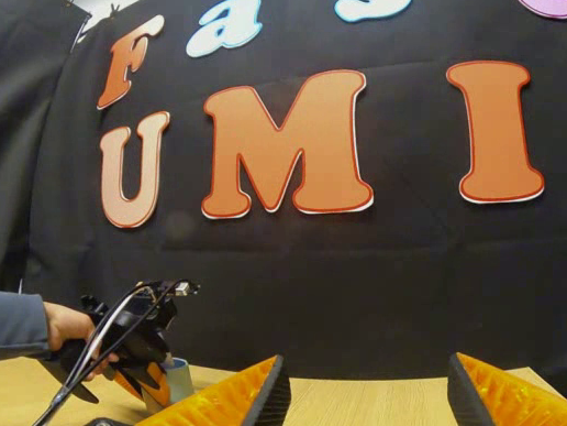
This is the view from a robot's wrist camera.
Query: Quick one: the point at 237,361 or the point at 411,9, which is farther out from the camera?
Result: the point at 237,361
Query: Quick check: how far is the point at 195,316 from the point at 329,280?
Result: 33.1 cm
Query: How distant is the point at 251,262 from the point at 411,9?
Result: 65.9 cm
Query: How far back from the lens is the point at 329,280?
Result: 61.1 cm
Query: Compute the norm of the vector from the point at 497,252 to the point at 504,349.
Result: 20.4 cm
Query: At what distance from the camera does the point at 251,262 appear?
Result: 67.8 cm
